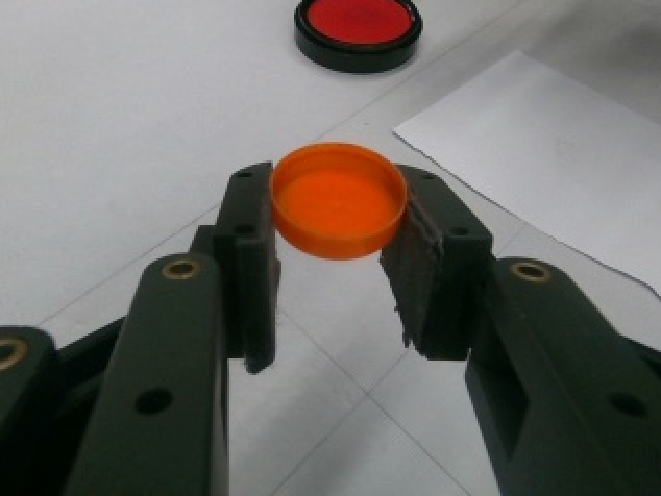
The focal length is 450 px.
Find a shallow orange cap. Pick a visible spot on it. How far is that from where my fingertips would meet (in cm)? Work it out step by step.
Where the fingertips would meet: pixel (320, 226), depth ≈ 10.8 cm
Shallow orange cap: pixel (338, 192), depth ≈ 8.5 cm
Forward = object depth - fingertip depth = 8.5 - 10.8 = -2.3 cm
Right of the fingertips ≈ 0.2 cm
Down from the fingertips ≈ -0.5 cm
Total distance = √(forward² + right² + down²) = √((-2.3)² + 0.2² + (-0.5)²) = 2.4 cm
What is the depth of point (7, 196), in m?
0.18
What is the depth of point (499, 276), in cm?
6.8
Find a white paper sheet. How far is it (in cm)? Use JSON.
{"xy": [597, 176], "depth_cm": 19.9}
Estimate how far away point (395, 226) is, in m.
0.08
